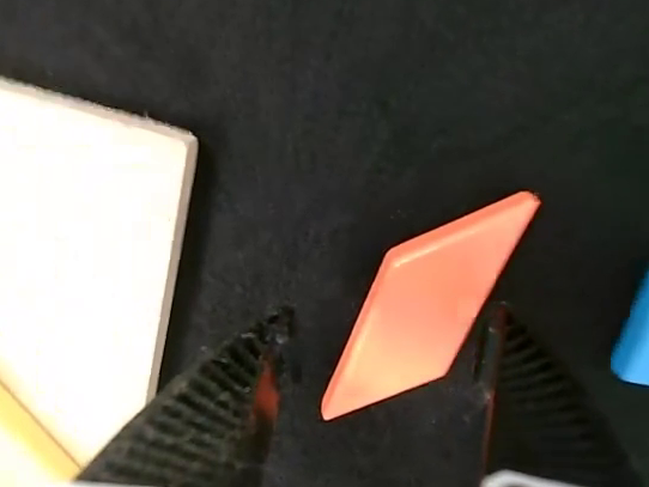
Question: What's the camera depth reading for the orange parallelogram seen at (437,286) in inches?
Answer: 5.1 in

Question: Does point (213,256) sit beyond the 8.4 in mark from the camera? Return a boolean.
Answer: false

Question: Looking at this photo, would you say point (513,293) is nearer to the camera than point (95,30)? Return a boolean.
Answer: false

